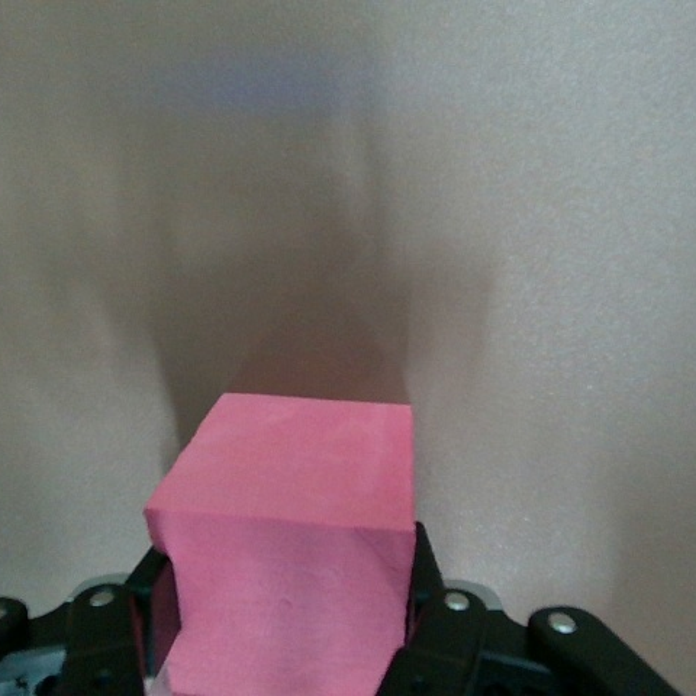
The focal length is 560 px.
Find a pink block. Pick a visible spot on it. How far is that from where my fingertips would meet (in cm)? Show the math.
Where the fingertips would meet: pixel (297, 566), depth ≈ 16.4 cm
Pink block: pixel (280, 515), depth ≈ 11.8 cm
Ahead = object depth - fingertip depth = 11.8 - 16.4 = -4.6 cm
Right of the fingertips ≈ -0.1 cm
Down from the fingertips ≈ -2.8 cm
Straight-line distance = sqrt(ahead^2 + right^2 + down^2) = sqrt((-4.6)^2 + (-0.1)^2 + (-2.8)^2) = 5.4 cm
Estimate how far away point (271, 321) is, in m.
0.164
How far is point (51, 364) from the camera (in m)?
0.179
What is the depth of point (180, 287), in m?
0.164
